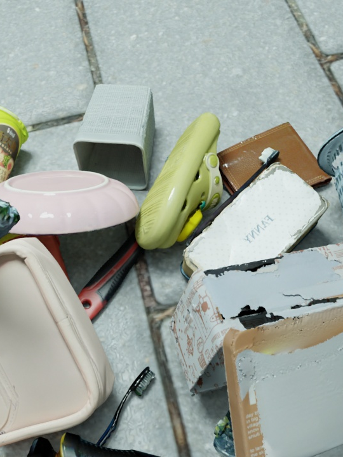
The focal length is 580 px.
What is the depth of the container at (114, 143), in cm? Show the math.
Edges: (132, 85), (132, 189)
Physical span ≈ 13.8 cm
Span in pixels = 189 - 85 = 104 px
Depth = focal length · physical span / span in pixels = 580 · 13.8 / 104 = 77.0 cm
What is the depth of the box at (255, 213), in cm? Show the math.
Edges: (293, 172), (189, 277)
Physical span ≈ 17.0 cm
Span in pixels = √((293 - 189)² + (277 - 172)²) = 148 px
Depth = focal length · physical span / span in pixels = 580 · 17.0 / 148 = 66.6 cm
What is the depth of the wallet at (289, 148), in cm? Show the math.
Edges: (221, 176), (330, 177)
Physical span ≈ 14.1 cm
Span in pixels = √((330 - 221)² + (177 - 176)²) = 109 px
Depth = focal length · physical span / span in pixels = 580 · 14.1 / 109 = 75.0 cm
